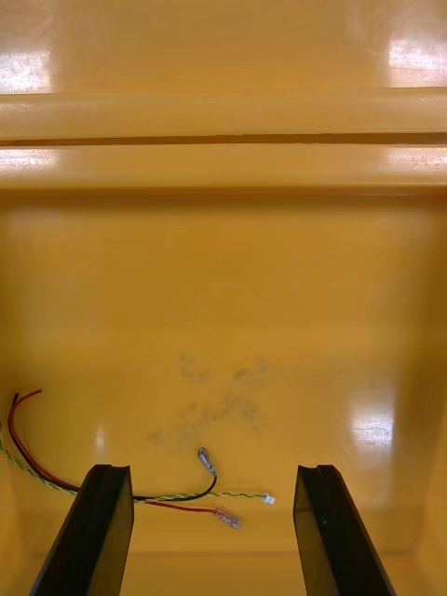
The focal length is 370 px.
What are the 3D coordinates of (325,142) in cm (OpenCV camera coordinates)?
(4.0, -5.7, 13.4)

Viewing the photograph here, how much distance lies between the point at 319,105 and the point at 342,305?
0.123 m

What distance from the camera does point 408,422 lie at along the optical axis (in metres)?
0.246

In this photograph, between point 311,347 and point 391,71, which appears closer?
point 391,71

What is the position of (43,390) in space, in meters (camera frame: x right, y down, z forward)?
(-0.111, 0.060, 0.236)

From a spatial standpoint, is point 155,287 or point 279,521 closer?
point 155,287

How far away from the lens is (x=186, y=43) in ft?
0.588

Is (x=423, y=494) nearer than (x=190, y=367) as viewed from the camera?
No

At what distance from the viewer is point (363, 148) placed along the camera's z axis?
0.135 m

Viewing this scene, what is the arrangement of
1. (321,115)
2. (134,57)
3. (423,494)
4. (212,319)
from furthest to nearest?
(423,494) > (212,319) > (134,57) > (321,115)

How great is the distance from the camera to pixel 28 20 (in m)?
0.176

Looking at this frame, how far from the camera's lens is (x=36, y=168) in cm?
13.7

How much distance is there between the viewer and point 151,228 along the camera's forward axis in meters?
0.207

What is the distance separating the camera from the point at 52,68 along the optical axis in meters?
0.182

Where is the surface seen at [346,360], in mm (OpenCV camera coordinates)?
(83, 40, 232)

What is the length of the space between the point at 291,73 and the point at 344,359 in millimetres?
166

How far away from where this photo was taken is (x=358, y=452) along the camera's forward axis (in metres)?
0.253

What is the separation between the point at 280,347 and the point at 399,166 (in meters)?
0.126

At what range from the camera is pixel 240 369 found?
0.233 metres

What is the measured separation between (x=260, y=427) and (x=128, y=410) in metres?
0.089

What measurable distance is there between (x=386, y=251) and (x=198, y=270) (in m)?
0.109

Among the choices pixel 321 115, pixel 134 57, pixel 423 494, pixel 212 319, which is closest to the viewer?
pixel 321 115

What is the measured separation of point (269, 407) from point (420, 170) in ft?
0.540
